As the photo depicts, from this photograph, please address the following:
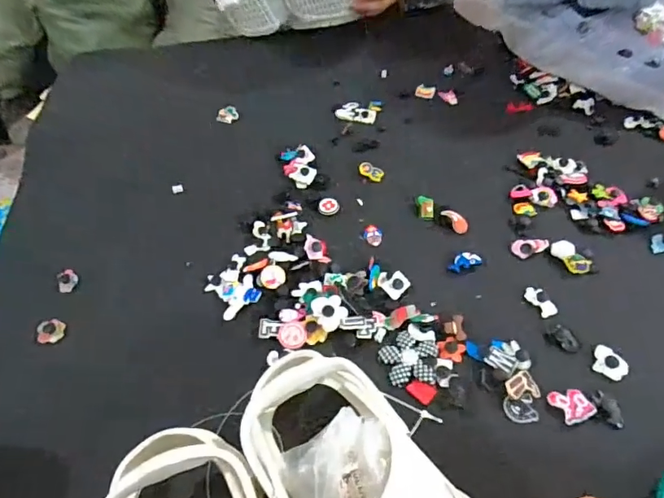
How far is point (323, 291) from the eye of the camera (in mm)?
464

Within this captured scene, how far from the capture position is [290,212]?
55.1 cm

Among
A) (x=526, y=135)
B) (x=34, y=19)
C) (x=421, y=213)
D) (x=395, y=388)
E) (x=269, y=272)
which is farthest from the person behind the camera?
(x=34, y=19)

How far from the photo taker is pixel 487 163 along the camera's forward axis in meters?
0.60

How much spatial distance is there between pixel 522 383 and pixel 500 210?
0.22 meters

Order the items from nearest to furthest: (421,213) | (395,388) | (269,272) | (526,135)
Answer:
(395,388) → (269,272) → (421,213) → (526,135)

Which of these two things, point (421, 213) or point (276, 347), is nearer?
point (276, 347)

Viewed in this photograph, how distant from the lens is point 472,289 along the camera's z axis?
1.542 feet

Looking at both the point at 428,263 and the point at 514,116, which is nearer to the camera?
the point at 428,263

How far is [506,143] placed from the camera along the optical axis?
0.62 m

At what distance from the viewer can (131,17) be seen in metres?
2.15

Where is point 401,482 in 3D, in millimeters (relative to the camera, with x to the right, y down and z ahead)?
(40, 135, 271)

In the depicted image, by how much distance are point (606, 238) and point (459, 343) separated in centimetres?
21.8

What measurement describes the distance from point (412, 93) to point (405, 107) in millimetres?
41

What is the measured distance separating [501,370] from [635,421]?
0.11m

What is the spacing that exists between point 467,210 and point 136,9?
85.55 inches

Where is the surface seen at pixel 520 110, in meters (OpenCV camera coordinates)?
(0.274, -0.201, 0.673)

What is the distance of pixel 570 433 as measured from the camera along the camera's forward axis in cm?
37.3

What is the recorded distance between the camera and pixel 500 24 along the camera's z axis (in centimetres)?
68.2

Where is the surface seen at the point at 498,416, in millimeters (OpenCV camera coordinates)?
(138, 138, 386)

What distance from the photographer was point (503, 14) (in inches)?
26.40

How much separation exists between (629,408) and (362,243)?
28.7cm

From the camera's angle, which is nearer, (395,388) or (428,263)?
(395,388)
